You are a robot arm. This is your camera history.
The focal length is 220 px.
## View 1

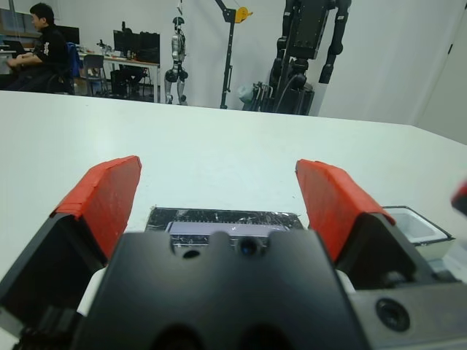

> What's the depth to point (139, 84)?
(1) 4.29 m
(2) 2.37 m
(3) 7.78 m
(2)
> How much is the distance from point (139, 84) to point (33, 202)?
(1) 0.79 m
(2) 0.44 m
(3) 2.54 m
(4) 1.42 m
(3)
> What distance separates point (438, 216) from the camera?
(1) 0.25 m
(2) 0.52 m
(1)
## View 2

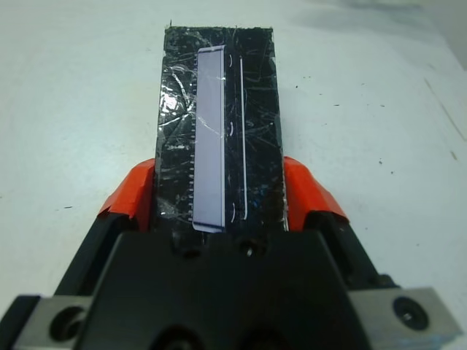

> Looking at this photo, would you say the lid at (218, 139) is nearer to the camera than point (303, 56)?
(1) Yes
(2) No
(1)
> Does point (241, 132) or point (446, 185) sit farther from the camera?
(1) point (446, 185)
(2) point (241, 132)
(1)
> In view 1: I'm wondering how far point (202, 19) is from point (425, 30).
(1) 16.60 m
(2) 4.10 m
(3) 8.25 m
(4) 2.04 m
(4)
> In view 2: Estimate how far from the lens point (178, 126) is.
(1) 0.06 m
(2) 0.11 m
(2)
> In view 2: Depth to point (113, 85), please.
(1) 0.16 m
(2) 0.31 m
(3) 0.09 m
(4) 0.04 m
(1)
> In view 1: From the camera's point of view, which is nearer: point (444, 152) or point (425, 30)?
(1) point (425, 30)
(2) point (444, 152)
(2)
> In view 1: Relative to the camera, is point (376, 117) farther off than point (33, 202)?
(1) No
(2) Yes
(2)
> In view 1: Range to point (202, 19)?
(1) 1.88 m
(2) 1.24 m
(1)
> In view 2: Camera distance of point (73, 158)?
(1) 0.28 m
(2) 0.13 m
(2)
